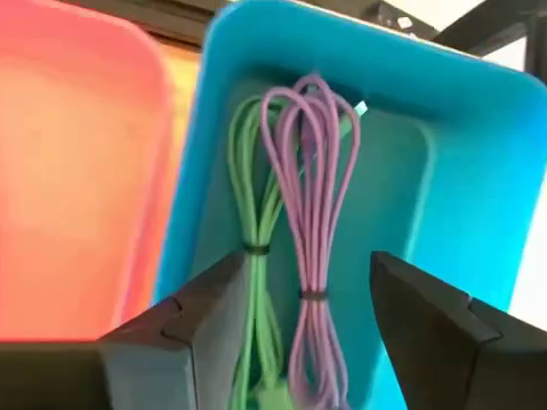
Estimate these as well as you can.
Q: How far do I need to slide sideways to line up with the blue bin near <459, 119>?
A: right by 74 mm
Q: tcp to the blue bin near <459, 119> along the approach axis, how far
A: about 79 mm
